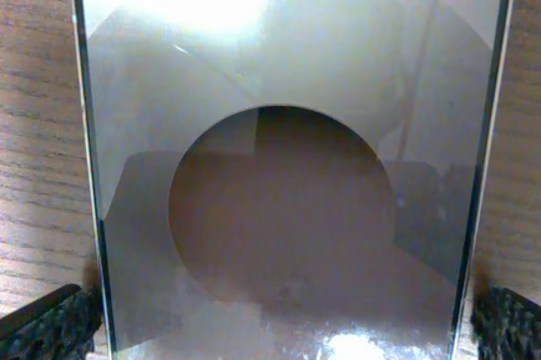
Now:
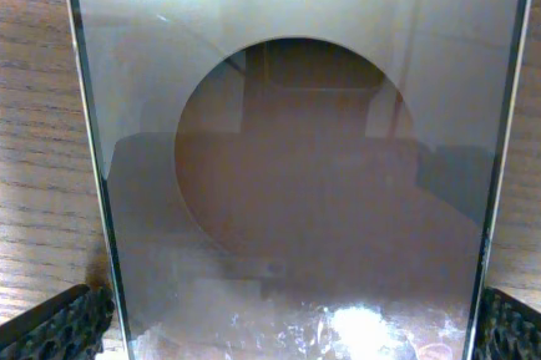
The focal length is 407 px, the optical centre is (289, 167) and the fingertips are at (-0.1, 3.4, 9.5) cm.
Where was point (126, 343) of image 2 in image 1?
[114, 358]
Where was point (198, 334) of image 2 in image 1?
[188, 353]
